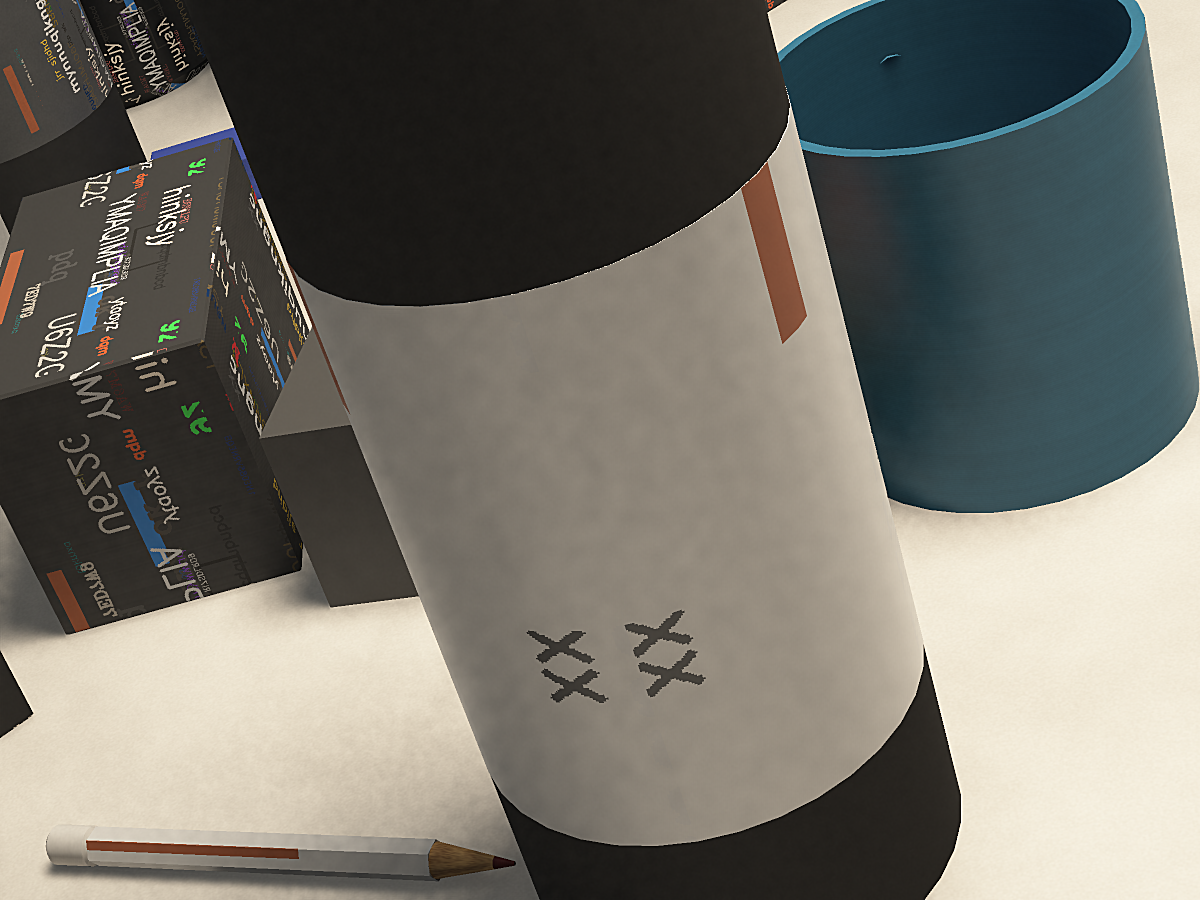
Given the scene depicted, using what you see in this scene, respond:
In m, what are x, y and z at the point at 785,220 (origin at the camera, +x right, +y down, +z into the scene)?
(0.030, -0.037, 0.361)

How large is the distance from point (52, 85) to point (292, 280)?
12.1 centimetres

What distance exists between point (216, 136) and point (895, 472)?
1.180 ft

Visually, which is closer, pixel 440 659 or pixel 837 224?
pixel 837 224

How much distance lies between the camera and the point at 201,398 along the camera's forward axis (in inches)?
21.82

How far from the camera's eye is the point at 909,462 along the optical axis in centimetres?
52.7

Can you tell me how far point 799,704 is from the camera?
0.39 m

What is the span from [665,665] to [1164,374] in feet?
0.63

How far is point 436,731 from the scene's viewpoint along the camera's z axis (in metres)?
0.51

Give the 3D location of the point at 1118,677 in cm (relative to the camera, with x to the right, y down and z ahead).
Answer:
(10.7, 4.7, 46.7)

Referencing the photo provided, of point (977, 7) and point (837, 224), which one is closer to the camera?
point (837, 224)

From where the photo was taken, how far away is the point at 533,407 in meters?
0.35

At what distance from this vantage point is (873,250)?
494 mm

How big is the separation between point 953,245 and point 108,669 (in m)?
0.24

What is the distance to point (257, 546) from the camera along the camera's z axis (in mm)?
578

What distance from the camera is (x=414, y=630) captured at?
1.800ft

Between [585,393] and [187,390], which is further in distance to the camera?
[187,390]
